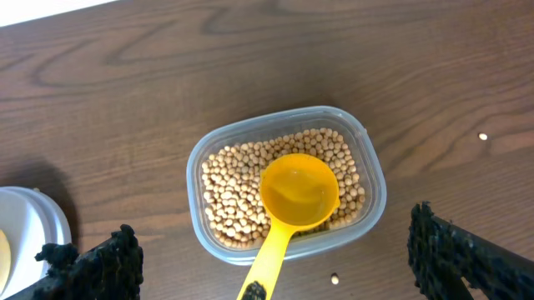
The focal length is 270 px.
Input: Distance of the bowl near (269, 126) from the gripper fingertips in cm? Round it.
Output: Around 16cm.
Input: Should the end effector go left or right so it's aligned with the yellow scoop near (299, 188)?
Output: Right.
Input: Compute the distance along the gripper's forward axis from the finger tips to the yellow scoop near (299, 188). [cm] Round it.
Output: Around 13cm.
